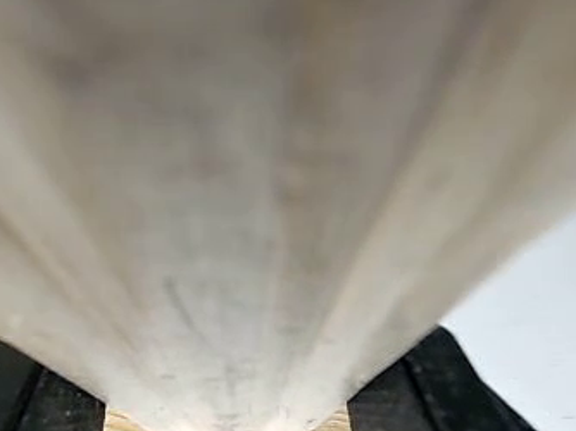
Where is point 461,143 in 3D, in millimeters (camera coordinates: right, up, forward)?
(14, 6, 46)

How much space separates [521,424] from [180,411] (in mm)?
44

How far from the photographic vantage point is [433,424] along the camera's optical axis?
63mm

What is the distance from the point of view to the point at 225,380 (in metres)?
0.066

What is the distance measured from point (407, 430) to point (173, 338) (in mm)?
32

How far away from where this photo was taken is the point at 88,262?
5.1cm

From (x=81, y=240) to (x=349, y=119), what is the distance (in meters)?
0.027

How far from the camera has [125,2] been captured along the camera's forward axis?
0.035 metres

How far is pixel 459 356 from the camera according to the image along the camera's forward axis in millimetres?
72

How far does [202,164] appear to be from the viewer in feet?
0.143

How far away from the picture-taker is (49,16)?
0.035 m

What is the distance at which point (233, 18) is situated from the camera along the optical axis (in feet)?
0.120

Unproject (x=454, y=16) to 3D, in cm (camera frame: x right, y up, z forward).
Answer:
(1.1, 1.3, 3.9)

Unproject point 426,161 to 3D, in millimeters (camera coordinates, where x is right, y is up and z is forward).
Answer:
(11, 4, 47)

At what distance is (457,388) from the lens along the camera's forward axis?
0.067 metres

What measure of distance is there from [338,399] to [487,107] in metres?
0.051

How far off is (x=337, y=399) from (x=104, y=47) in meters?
0.062
